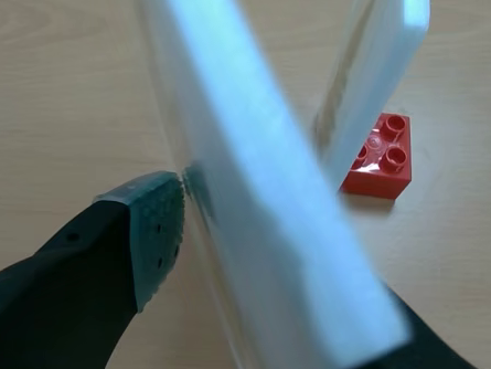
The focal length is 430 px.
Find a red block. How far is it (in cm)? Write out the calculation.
Position in the image: (382, 172)
Opposite edges: (369, 195), (408, 123)
Size in pixels = sqrt((408 - 369)^2 + (195 - 123)^2) = 82 px
Actual size: about 3.6 cm
Distance = focal length * actual size / size in pixels = 430 * 3.6 / 82 = 18.9 cm
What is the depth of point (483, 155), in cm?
21.1
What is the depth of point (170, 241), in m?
0.125
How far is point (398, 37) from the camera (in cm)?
8.7
